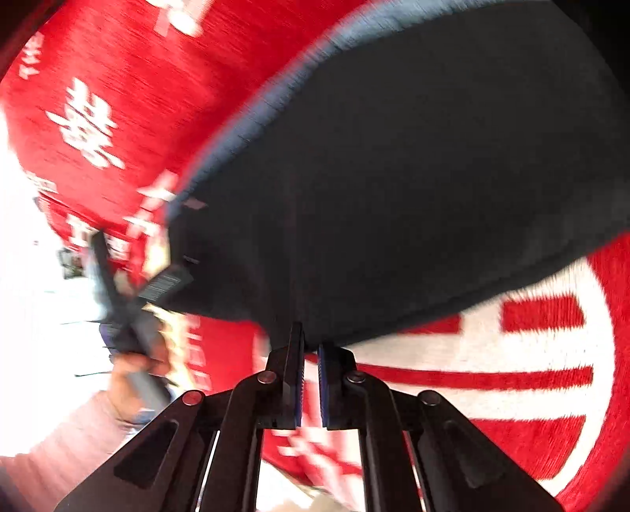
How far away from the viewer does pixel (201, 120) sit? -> 26.4 centimeters.
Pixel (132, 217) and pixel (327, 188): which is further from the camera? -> Pixel (132, 217).
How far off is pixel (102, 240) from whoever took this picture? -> 20.2 centimeters.
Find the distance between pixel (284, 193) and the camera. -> 17.2 centimeters.
